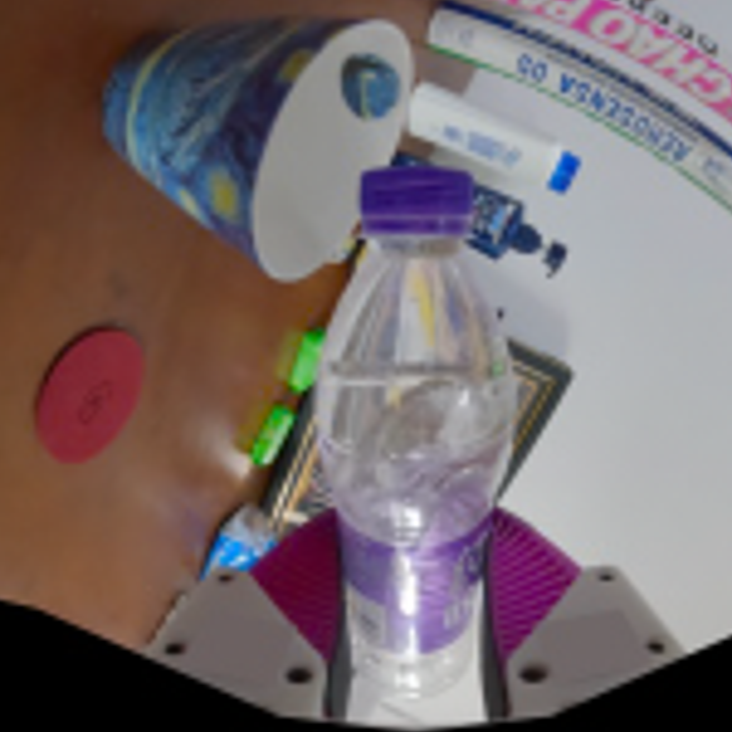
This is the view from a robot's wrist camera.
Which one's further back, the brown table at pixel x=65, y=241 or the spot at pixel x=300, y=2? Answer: the spot at pixel x=300, y=2
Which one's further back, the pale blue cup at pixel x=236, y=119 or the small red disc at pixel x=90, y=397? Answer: the small red disc
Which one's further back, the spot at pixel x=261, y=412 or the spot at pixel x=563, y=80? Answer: the spot at pixel x=261, y=412
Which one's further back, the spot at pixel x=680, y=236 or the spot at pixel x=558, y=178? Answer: the spot at pixel x=680, y=236
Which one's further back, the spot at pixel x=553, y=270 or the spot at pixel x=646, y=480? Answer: the spot at pixel x=646, y=480
